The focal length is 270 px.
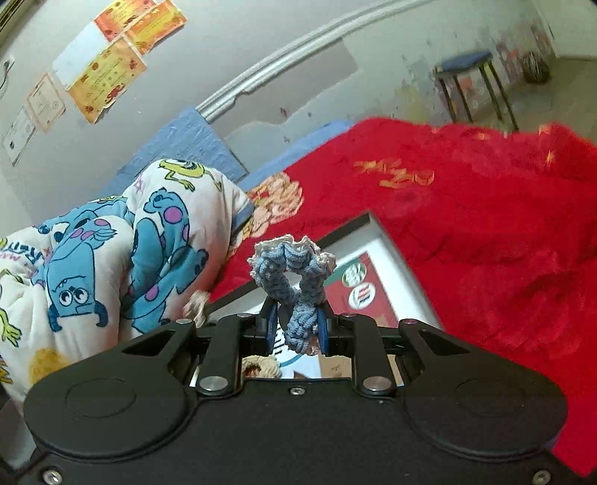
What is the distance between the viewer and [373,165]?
0.48m

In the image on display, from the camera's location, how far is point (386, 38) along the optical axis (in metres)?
1.06

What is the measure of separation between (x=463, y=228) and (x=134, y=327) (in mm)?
527

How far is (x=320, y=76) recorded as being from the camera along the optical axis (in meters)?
1.09

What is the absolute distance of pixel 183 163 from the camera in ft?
1.93

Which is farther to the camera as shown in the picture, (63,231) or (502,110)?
(502,110)

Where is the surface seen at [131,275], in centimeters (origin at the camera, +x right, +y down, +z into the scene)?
(-30.8, 7.6, 44.9)

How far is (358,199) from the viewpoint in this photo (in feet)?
1.35

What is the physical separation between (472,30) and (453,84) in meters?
0.57

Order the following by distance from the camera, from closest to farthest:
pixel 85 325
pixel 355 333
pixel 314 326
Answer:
pixel 355 333, pixel 314 326, pixel 85 325

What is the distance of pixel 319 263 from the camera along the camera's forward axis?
0.370ft

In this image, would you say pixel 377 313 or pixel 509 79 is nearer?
pixel 377 313

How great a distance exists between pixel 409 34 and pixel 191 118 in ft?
3.78

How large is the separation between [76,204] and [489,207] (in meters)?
1.56

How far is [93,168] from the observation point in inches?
40.65

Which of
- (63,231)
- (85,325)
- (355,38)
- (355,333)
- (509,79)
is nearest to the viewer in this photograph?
(355,333)

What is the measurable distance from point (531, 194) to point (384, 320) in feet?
0.66

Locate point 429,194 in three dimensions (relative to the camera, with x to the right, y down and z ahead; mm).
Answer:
(166, -50, 318)

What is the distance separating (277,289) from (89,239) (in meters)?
0.48

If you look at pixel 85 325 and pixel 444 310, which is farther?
pixel 85 325

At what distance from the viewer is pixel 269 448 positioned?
3.7 cm

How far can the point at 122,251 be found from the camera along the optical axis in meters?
0.44

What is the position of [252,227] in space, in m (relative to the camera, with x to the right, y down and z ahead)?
(-0.096, -0.014, 0.599)
